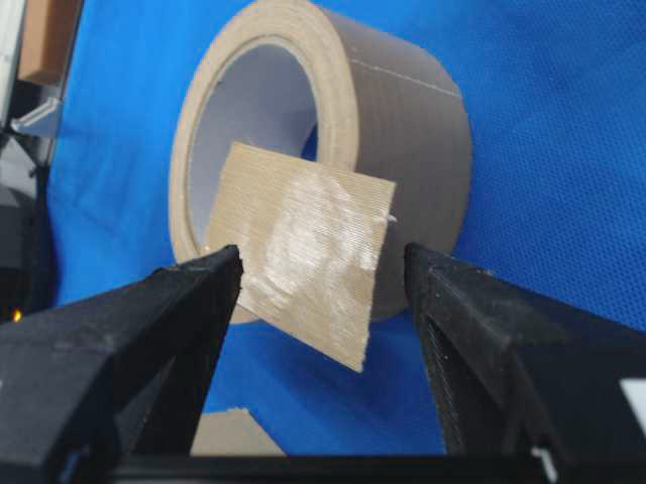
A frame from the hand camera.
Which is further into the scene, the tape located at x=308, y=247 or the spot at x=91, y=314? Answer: tape located at x=308, y=247
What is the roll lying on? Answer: The tan roll of tape is lying on a blue cloth-like surface.
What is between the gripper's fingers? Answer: A flat tan piece of tape is between the black fingers, in front of a roll.
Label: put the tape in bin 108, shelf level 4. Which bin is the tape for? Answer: Bin 108
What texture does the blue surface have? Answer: It has a fine woven, fabric-like texture.
